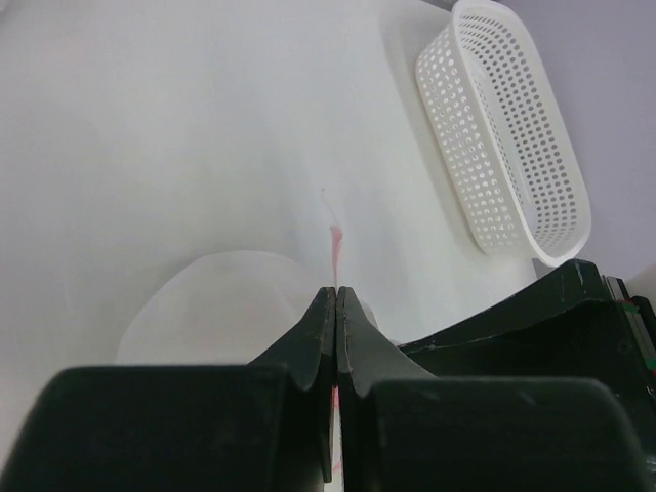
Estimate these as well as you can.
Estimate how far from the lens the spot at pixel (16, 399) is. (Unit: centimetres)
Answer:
22.6 centimetres.
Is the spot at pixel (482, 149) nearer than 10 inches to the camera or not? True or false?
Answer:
False.
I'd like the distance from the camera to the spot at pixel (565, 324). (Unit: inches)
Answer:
6.6 inches.
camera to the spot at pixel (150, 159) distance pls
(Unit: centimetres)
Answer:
29.8 centimetres.
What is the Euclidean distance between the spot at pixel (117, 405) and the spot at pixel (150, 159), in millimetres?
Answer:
302 millimetres.
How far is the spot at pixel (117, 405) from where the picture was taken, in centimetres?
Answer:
3.2 centimetres.
